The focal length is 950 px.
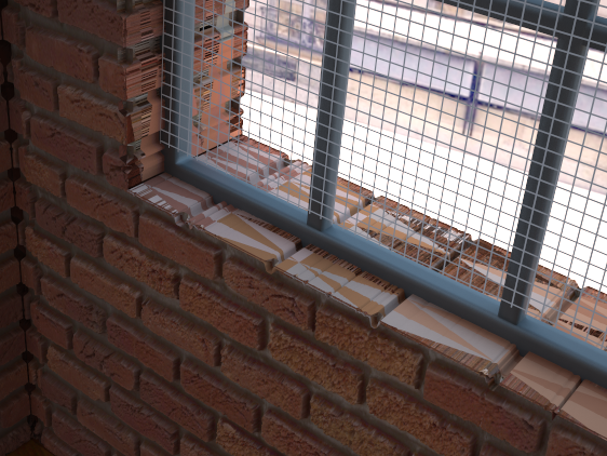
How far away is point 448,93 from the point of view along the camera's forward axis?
4958 millimetres

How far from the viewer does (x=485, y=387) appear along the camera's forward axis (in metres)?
1.17

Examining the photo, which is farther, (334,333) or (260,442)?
(260,442)

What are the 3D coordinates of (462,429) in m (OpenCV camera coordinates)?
(0.20, 0.25, 1.22)

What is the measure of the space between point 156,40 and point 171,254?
1.05 ft

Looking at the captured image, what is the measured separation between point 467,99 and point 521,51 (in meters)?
0.40

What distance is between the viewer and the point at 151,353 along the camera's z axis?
61.8 inches

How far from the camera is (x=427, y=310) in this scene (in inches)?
48.9

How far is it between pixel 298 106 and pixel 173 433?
3956mm

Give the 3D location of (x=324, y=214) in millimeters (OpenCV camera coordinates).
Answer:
(29, -19, 1326)

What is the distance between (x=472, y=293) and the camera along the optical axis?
1242 millimetres

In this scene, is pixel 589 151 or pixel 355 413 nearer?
pixel 355 413

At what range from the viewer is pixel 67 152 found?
150 centimetres

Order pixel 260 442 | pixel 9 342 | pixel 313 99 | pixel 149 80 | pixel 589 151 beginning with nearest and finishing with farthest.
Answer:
pixel 149 80, pixel 260 442, pixel 9 342, pixel 589 151, pixel 313 99

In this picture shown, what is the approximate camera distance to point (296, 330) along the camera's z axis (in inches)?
52.9

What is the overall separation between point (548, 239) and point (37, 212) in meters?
3.88

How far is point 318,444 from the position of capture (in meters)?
1.40

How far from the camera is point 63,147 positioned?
150 cm

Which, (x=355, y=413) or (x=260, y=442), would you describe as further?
(x=260, y=442)

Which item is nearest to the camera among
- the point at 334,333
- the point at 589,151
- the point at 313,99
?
the point at 334,333

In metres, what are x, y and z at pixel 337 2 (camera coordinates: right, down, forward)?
(0.04, -0.28, 1.17)

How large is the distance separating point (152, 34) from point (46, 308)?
630 mm

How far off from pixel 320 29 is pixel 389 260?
158 inches
